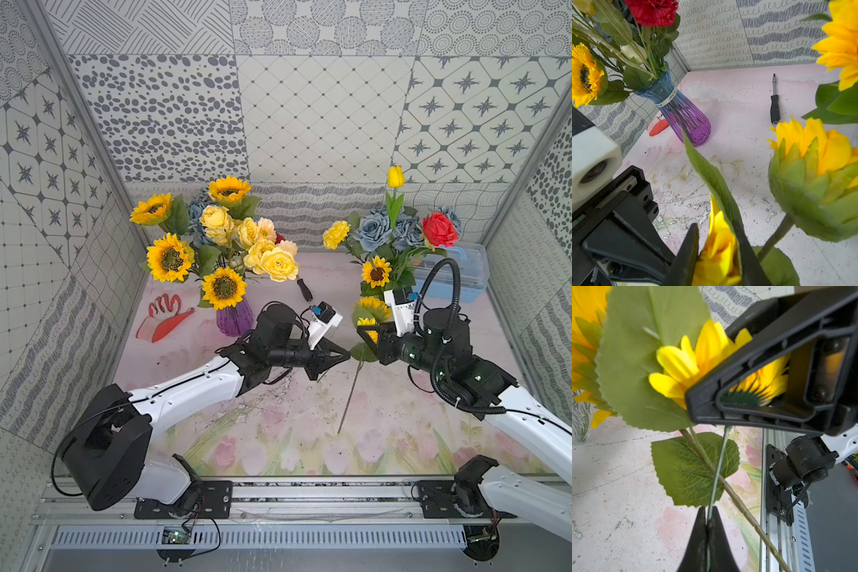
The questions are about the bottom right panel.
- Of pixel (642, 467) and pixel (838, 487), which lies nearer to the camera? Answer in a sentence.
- Pixel (642, 467) is closer.
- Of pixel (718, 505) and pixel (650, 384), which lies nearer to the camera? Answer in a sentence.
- Pixel (650, 384) is closer.
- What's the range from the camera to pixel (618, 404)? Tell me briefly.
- Roughly 7.2 cm.
